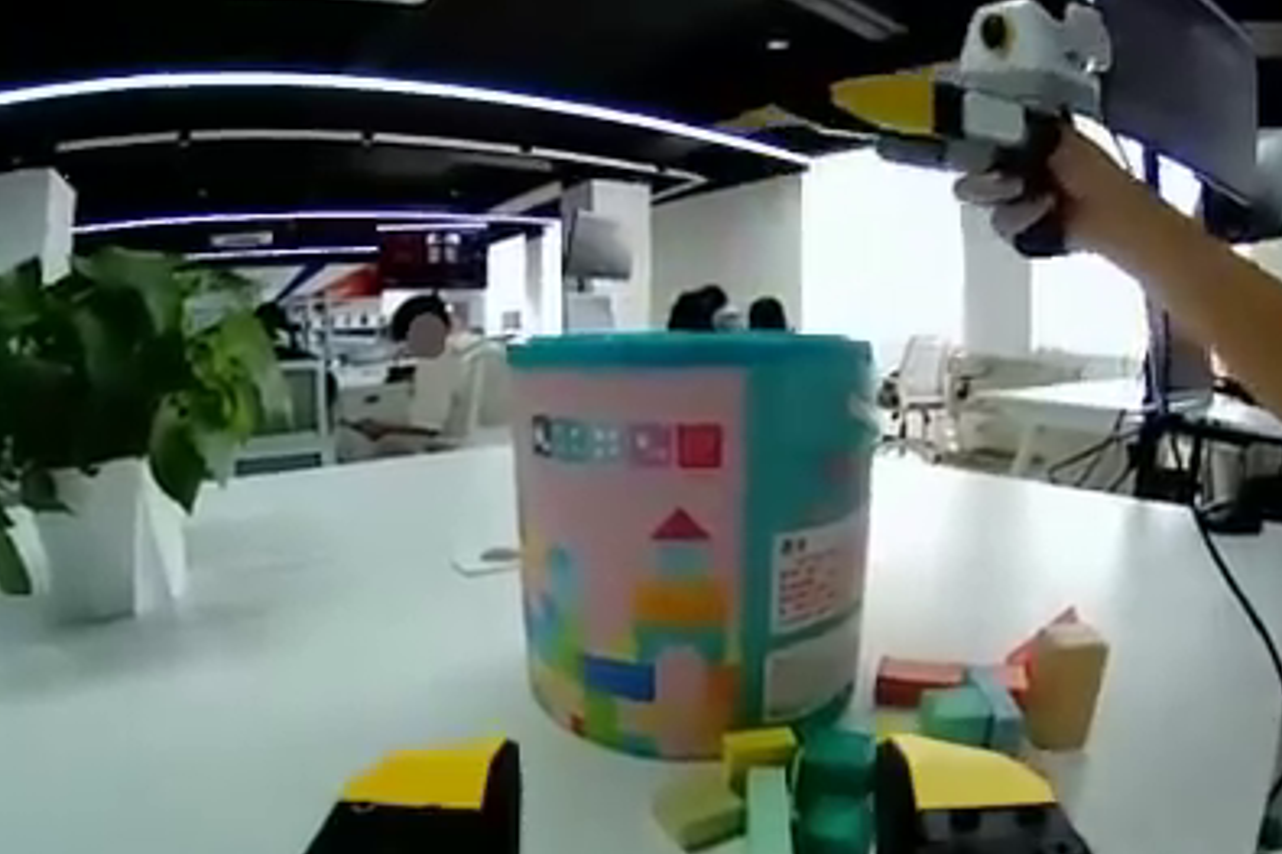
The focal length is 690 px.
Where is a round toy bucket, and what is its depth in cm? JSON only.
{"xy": [689, 469], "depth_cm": 28.8}
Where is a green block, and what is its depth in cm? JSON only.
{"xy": [770, 813], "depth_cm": 23.2}
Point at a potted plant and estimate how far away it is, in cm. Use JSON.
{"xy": [105, 388], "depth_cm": 34.9}
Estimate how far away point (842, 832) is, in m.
0.234
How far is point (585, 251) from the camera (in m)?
3.556
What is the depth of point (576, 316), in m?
3.887
